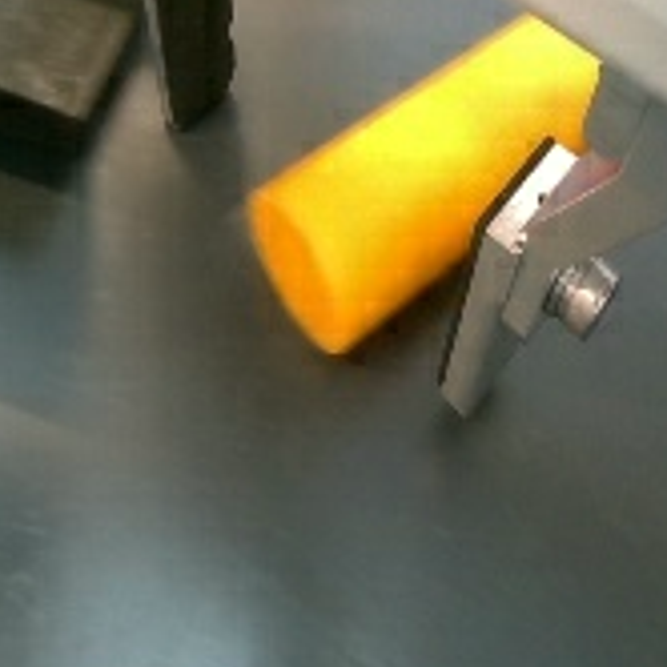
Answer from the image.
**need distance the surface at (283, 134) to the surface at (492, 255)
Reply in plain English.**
Going straight from the surface at (283, 134) to the surface at (492, 255) covers 3.0 inches.

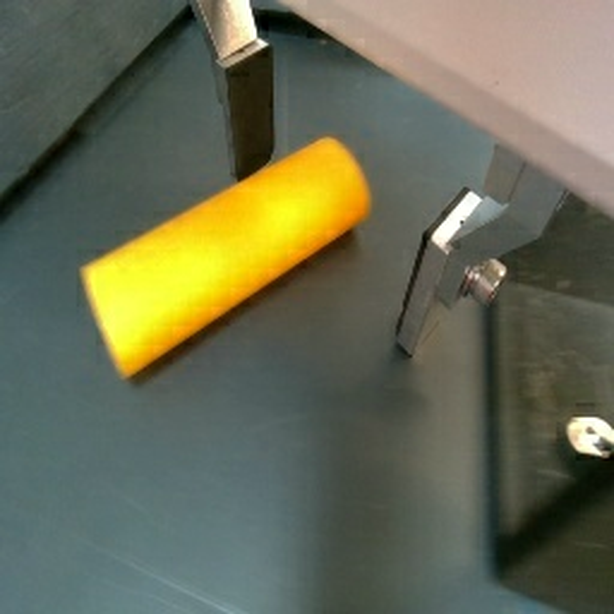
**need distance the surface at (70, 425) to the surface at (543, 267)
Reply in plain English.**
Going straight from the surface at (70, 425) to the surface at (543, 267) covers 6.5 inches.

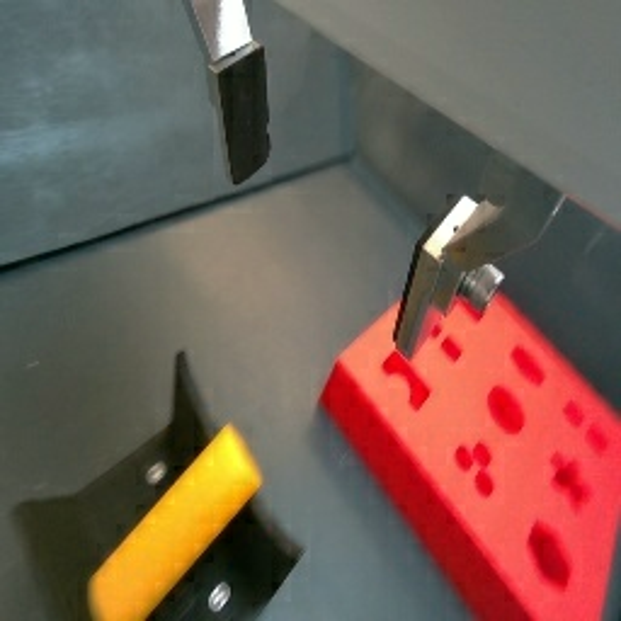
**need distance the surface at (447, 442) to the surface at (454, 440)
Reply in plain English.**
Going straight from the surface at (447, 442) to the surface at (454, 440) covers 0.3 inches.

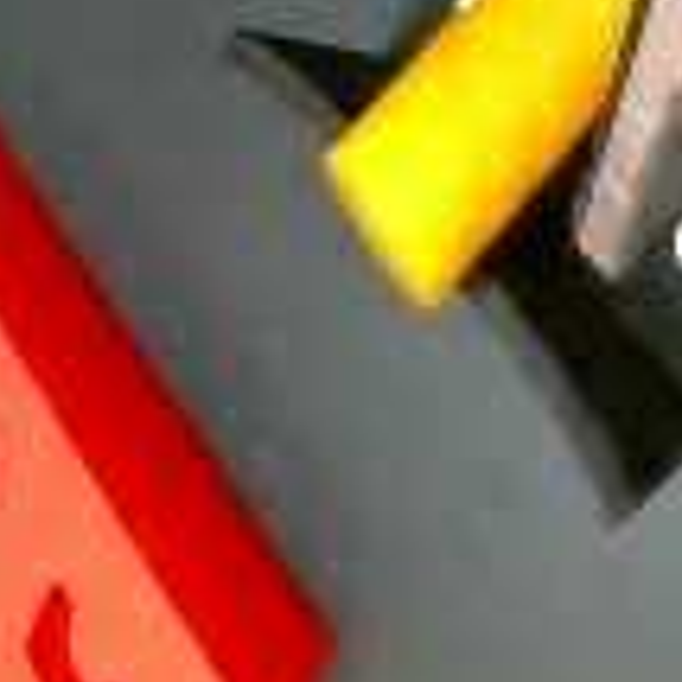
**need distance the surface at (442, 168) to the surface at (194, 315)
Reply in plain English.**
Going straight from the surface at (442, 168) to the surface at (194, 315) covers 6.2 inches.

